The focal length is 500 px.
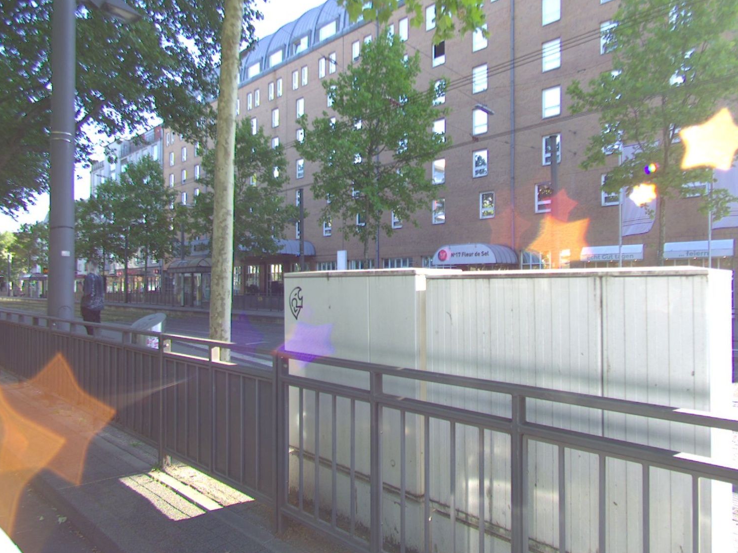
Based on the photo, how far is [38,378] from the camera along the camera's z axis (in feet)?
20.3

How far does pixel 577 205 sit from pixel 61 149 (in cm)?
2715

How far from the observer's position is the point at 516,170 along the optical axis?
3088 cm

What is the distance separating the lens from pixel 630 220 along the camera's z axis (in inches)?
863

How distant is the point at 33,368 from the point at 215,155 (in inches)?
156

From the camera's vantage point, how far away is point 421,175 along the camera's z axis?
19.6m

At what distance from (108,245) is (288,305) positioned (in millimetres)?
51214

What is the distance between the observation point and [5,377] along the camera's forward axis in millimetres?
7430

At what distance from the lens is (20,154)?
1971cm

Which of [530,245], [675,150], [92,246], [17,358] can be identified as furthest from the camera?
[92,246]

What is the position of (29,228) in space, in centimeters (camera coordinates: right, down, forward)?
(-4714, -643, 6903)

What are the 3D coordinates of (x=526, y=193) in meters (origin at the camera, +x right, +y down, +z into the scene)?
(9.65, -4.91, 30.26)

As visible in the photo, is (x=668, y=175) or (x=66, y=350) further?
(x=668, y=175)

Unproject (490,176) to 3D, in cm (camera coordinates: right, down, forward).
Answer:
(788, -626, 3200)

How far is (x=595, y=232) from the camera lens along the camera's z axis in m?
27.5

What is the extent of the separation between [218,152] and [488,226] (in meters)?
29.4

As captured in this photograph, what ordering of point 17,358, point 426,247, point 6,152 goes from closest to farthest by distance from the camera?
point 17,358 < point 6,152 < point 426,247

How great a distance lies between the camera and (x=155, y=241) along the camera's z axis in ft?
120

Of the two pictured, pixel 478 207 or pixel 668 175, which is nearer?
pixel 668 175

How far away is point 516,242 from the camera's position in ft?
101

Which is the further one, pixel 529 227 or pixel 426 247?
pixel 426 247

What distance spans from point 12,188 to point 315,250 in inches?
913

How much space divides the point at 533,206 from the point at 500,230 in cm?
252
